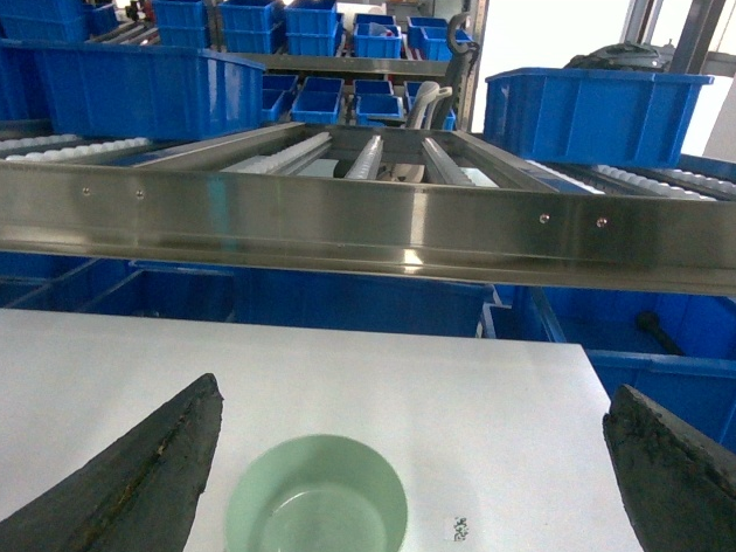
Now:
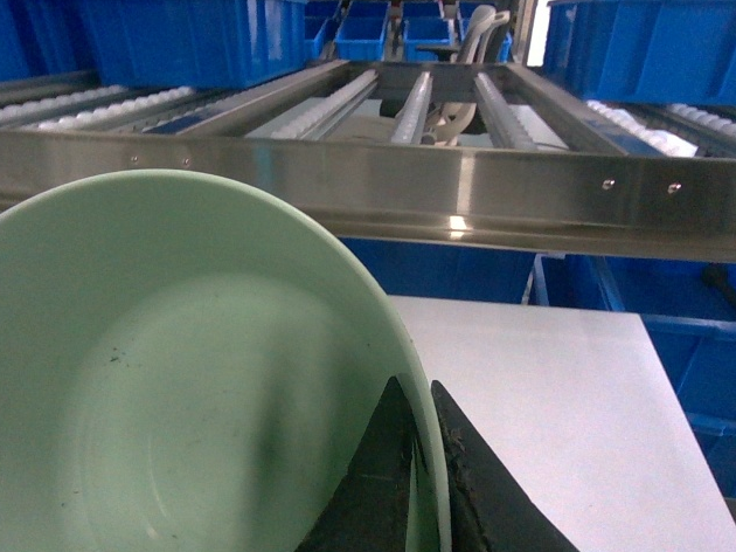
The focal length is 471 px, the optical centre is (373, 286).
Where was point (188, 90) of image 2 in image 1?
[144, 141]
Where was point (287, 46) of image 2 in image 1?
[245, 108]
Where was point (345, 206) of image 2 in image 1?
[299, 239]
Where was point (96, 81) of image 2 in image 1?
[48, 129]
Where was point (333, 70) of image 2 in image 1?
[289, 130]
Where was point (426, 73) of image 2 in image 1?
[377, 136]
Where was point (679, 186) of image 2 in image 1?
[609, 220]
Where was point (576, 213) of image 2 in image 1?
[518, 246]
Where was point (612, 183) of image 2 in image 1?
[548, 217]
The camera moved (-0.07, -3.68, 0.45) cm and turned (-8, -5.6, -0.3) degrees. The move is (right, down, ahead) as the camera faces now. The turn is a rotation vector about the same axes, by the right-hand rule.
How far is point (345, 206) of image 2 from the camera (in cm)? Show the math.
Match in image 1: (299, 239)
Lens distortion: small
Corrected for the turn = (299, 239) rotated by (8, 5.6, 0.3) degrees = (345, 172)
Shift in y = 172 - 206 = -34 px
Pixels from centre = 172 - 286 = -114 px
Depth = (focal length * move down - pixels from centre * move ahead) / shift = (471 * (-3.68) - (-114) * 0.45) / (-34) = (-1733.28 - (-51.3)) / (-34) = -1681.98 / (-34) = 49.5 cm
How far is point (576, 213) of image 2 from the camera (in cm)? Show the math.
Match in image 1: (518, 246)
Lens distortion: small
Corrected for the turn = (518, 246) rotated by (8, 5.6, 0.3) degrees = (575, 177)
Shift in y = 177 - 213 = -36 px
Pixels from centre = 177 - 286 = -109 px
Depth = (focal length * move down - pixels from centre * move ahead) / shift = (471 * (-3.68) - (-109) * 0.45) / (-36) = (-1733.28 - (-49.05)) / (-36) = -1684.23 / (-36) = 46.8 cm
